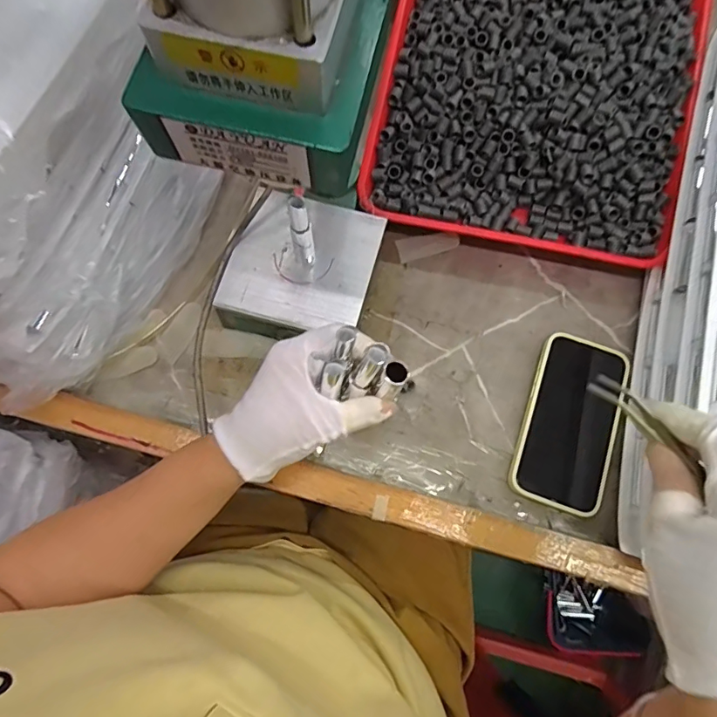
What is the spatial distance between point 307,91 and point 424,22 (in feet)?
1.171

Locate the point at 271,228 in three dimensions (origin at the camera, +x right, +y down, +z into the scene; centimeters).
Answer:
(-7.5, -11.2, 42.2)

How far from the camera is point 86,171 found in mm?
375

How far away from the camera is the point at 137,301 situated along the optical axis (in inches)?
17.25

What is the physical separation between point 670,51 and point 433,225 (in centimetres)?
28.1

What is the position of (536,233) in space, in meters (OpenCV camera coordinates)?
(0.171, -0.120, 0.467)

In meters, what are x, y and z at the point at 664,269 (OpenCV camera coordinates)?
(0.272, -0.079, 0.433)

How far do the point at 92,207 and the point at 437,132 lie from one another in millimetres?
307

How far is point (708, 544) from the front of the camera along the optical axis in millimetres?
204

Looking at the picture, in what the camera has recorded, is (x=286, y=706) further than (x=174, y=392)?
No

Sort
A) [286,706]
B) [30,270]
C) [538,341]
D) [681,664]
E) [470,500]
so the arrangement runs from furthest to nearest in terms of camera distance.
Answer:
1. [538,341]
2. [470,500]
3. [30,270]
4. [286,706]
5. [681,664]

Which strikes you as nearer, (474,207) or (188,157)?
(188,157)

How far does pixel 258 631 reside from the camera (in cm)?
30.8

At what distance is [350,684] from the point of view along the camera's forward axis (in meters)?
0.278

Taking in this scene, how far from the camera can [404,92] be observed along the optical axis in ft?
1.509

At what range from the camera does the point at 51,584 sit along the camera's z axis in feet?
1.039

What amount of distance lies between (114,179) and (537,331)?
0.396 meters

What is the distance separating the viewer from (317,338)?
31.7 centimetres

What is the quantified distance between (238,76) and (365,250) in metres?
0.231

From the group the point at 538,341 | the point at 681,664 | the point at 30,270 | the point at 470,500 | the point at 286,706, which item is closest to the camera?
the point at 681,664

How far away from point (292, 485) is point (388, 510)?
8.0 cm

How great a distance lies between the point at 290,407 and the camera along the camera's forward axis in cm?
30.3
